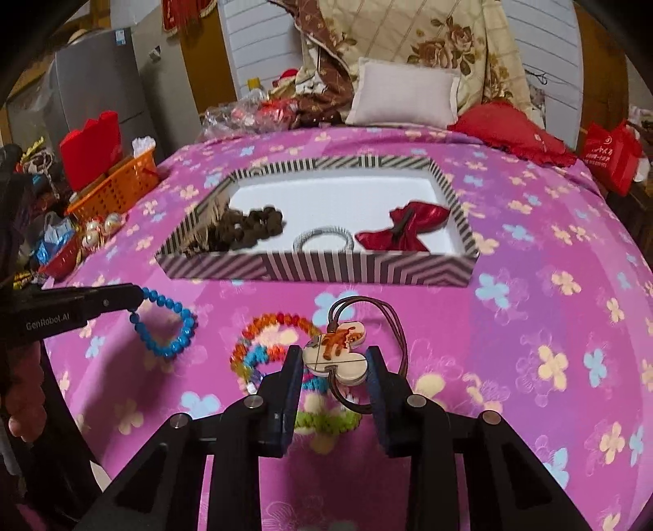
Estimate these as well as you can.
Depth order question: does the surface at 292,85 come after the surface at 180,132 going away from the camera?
No.
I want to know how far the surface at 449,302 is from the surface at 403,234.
About 8cm.
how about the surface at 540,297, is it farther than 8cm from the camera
Yes.
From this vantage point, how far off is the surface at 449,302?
About 20cm.
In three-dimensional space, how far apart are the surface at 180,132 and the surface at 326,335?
About 193cm.
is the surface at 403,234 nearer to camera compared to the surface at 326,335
No.
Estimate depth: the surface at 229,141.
About 77cm.
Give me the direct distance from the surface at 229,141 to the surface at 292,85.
About 42cm.
